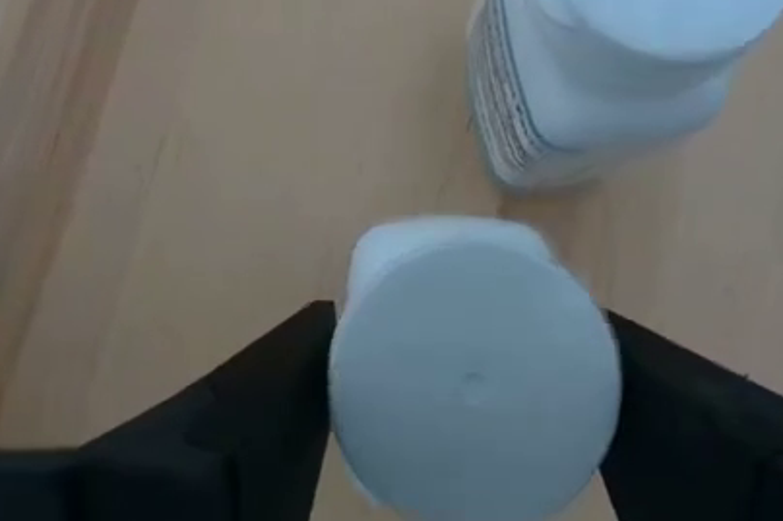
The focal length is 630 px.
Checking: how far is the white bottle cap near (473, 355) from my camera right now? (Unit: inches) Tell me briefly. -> Somewhere near 3.2 inches.
